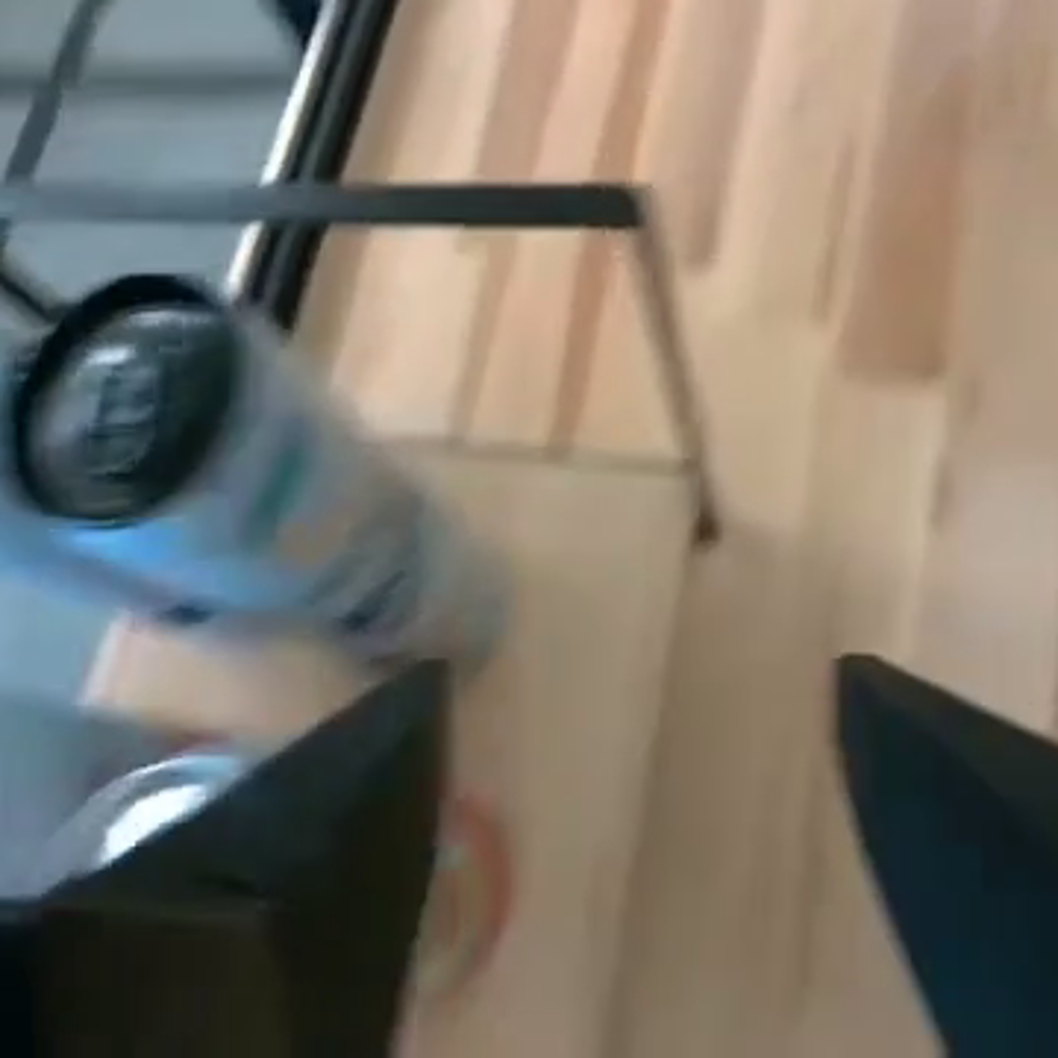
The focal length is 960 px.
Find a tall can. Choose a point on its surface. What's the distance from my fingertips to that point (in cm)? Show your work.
Where the fingertips would meet: at (653, 704), depth: about 11.0 cm
Tall can: at (189, 454), depth: about 16.9 cm
Forward = object depth - fingertip depth = 16.9 - 11.0 = 5.9 cm
Right of the fingertips: about -7.7 cm
Down from the fingertips: about -3.4 cm
Total distance = sqrt(forward^2 + right^2 + down^2) = sqrt(5.9^2 + (-7.7)^2 + (-3.4)^2) = 10.3 cm
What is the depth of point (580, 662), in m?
0.30
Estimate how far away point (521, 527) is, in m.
0.32
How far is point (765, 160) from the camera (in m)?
0.40
